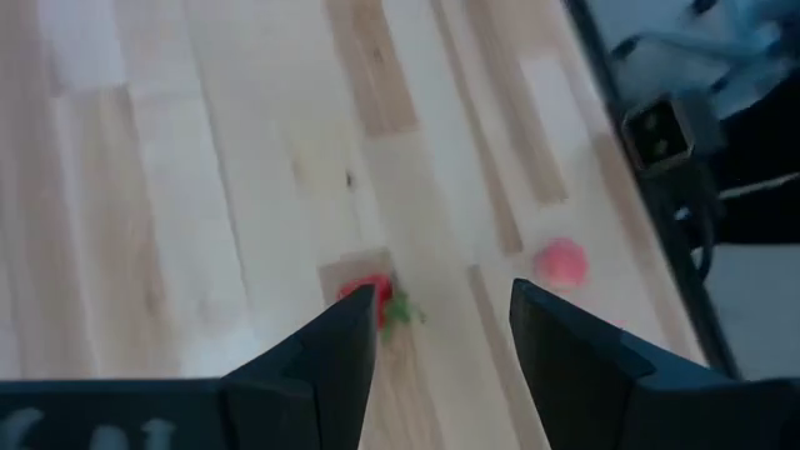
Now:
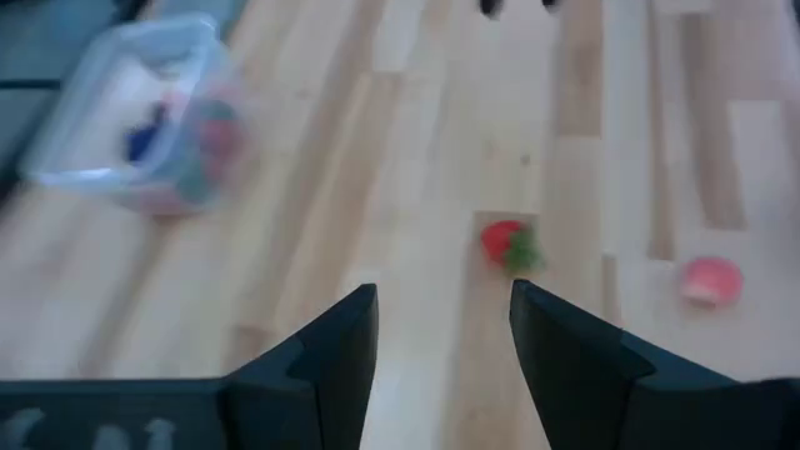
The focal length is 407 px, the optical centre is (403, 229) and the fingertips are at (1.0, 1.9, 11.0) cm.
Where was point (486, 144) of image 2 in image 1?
[295, 171]
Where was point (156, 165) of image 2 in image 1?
out of view
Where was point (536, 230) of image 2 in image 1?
[395, 267]
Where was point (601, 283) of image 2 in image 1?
[474, 299]
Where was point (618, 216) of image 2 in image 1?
[464, 219]
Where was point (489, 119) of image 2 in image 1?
[285, 135]
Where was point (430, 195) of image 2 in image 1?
[255, 262]
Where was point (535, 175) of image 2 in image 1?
[367, 198]
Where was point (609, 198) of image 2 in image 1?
[449, 200]
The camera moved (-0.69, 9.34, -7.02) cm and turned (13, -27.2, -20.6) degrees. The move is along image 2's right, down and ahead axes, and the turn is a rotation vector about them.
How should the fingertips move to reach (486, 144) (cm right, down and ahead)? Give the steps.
In image 1: (295, 171)
Lens distortion: small
Without the rotation = (295, 171) rotated by (-13, 27.2, 20.6) degrees = (499, 265)
Disparity in y = 265 − 144 = 121 px
Pixels from centre = 265 − 229 = 36 px
Depth = (focal length × move down − pixels from centre × move ahead) / disparity = (407 × 9.34 − 36 × (-7.02)) / 121 = (3801.38 − (-252.72)) / 121 = 4054.1 / 121 = 33.5 cm
Right of the camera = (x − centre x) × depth / focal length = (486 − 403) × 33.5 / 407 = 6.8 cm
Down from the camera = (y − centre y) × depth / focal length = (144 − 229) × 33.5 / 407 = -7.0 cm
From the fingertips = (right, down, depth) − fingertips = (6.8, -7.0, 33.5) − (1.0, 1.9, 11.0) = (5.8, -8.9, 22.5) cm
Would the fingertips close on that exact spot? no
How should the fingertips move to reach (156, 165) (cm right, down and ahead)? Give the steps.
In image 1: out of view, so can't triangulate
Depth ≈ 28.8 cm
Right of the camera ≈ -17.7 cm
Down from the camera ≈ -4.6 cm
From the fingertips = (right, down, depth) − fingertips = (-17.7, -4.6, 28.8) − (1.0, 1.9, 11.0) = (-18.7, -6.5, 17.8) cm
Would the fingertips close on that exact spot? no
